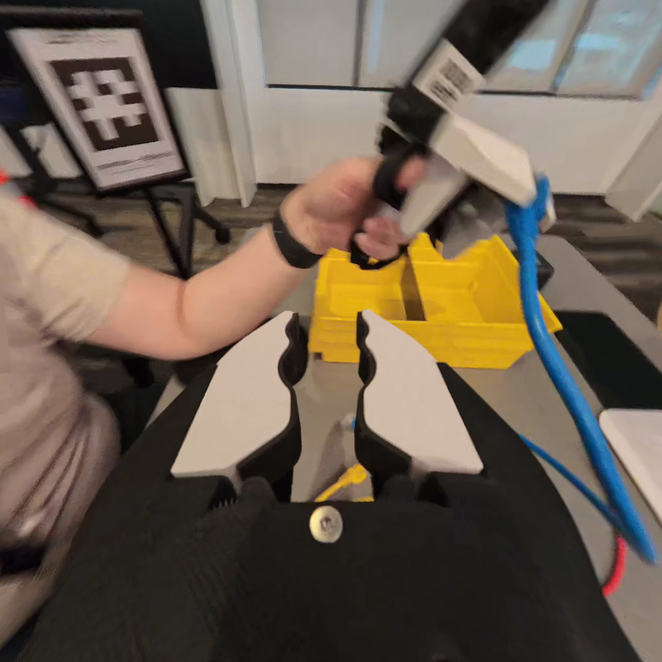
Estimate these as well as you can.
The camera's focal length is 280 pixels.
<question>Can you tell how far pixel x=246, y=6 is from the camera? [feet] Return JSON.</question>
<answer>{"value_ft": 6.2}</answer>
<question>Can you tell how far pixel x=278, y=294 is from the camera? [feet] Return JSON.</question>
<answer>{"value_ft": 1.0}</answer>
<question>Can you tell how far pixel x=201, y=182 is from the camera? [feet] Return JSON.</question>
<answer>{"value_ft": 7.7}</answer>
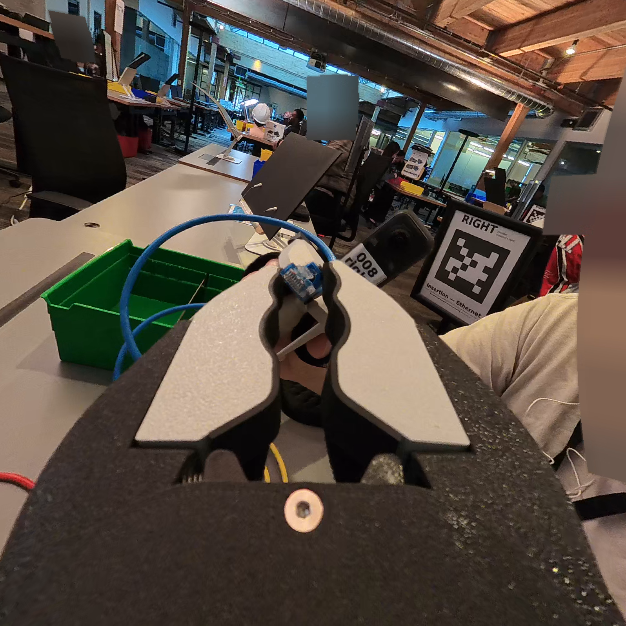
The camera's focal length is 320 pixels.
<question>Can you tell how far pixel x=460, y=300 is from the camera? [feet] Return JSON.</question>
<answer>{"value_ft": 2.9}</answer>
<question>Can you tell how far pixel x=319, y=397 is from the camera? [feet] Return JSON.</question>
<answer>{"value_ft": 1.6}</answer>
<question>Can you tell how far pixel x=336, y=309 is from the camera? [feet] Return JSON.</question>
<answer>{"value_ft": 0.3}</answer>
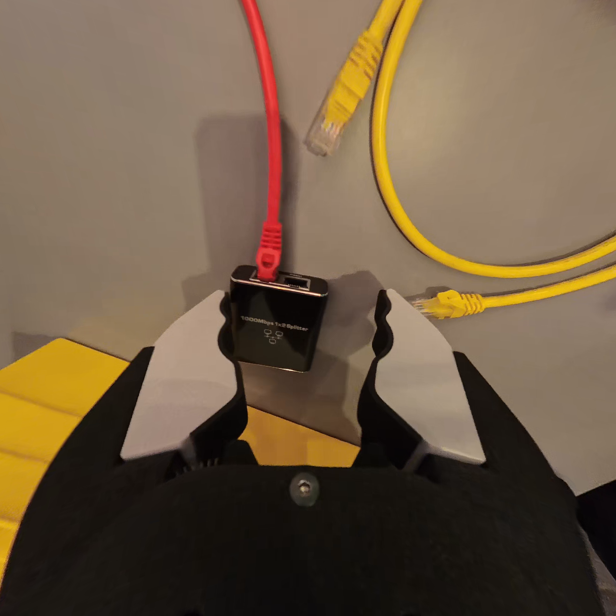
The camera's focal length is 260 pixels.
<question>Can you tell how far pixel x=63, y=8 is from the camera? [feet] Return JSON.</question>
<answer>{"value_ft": 0.3}</answer>
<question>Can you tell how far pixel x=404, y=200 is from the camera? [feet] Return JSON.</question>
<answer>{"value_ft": 0.4}</answer>
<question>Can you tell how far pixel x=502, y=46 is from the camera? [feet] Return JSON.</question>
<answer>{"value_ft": 0.3}</answer>
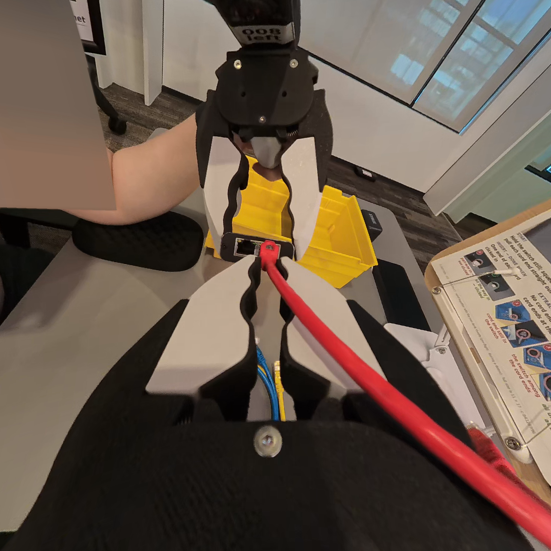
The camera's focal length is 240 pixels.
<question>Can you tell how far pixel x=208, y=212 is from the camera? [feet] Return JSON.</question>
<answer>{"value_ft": 0.6}</answer>
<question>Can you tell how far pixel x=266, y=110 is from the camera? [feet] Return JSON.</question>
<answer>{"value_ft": 0.6}</answer>
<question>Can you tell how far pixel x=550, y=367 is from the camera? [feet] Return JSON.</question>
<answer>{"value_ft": 0.9}</answer>
